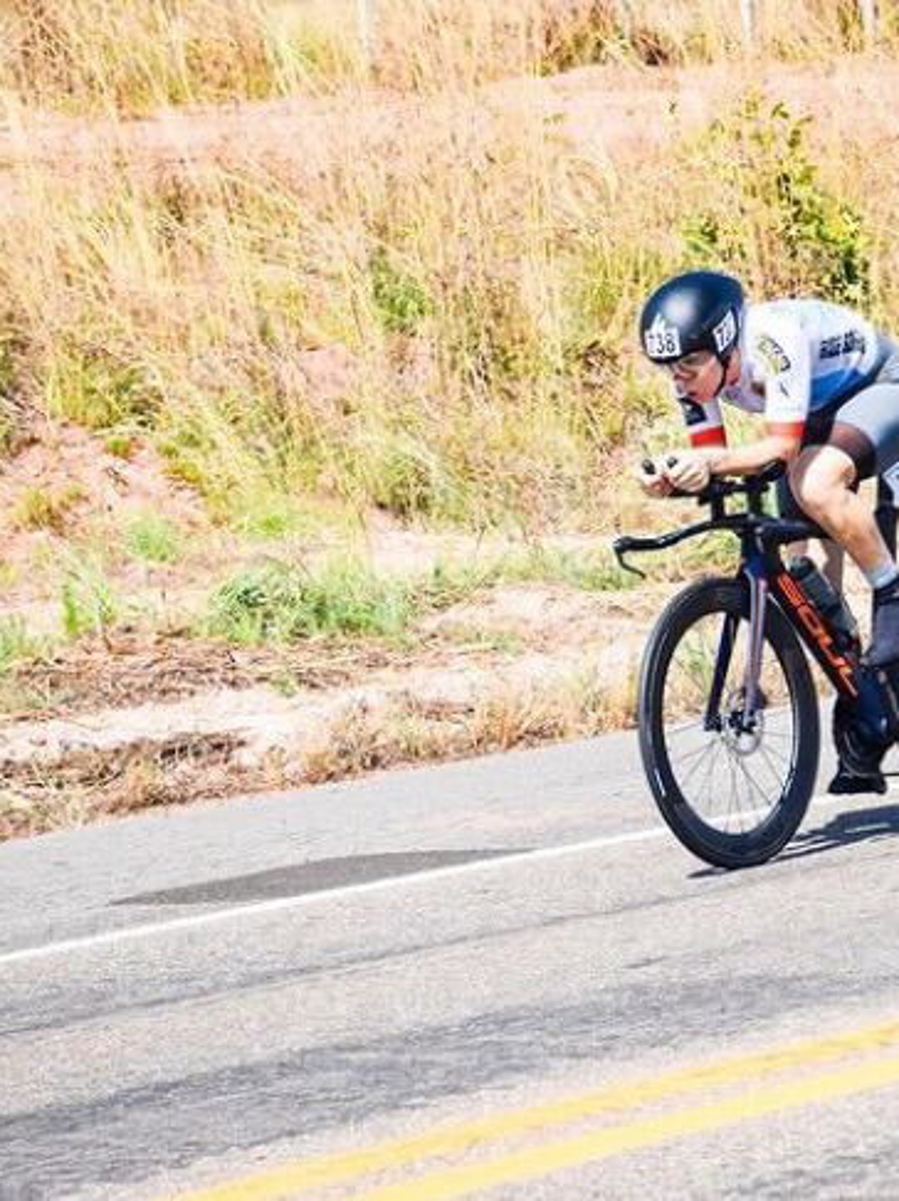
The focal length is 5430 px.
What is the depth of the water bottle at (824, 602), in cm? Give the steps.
Edge pixels: (833, 550), (854, 649)
True span ~ 30.0 cm
Span in the image = sqrt((854 - 833)**2 + (649 - 550)**2) = 101 px
Distance = focal length * true span / span in the image = 5430 * 30.0 / 101 = 1612.9 cm
